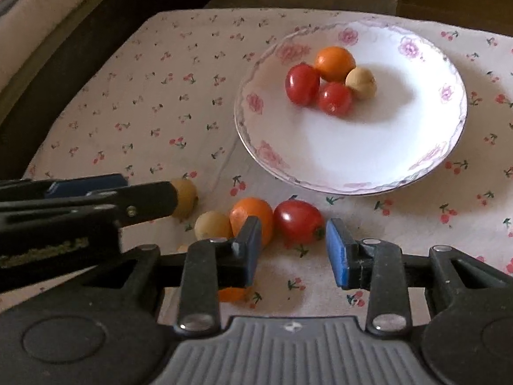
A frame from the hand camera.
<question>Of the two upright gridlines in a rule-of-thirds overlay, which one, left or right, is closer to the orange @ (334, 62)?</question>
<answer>Right.</answer>
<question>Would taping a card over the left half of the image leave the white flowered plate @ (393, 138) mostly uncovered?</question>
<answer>Yes.</answer>
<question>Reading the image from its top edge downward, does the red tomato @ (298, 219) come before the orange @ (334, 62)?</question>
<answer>No.</answer>
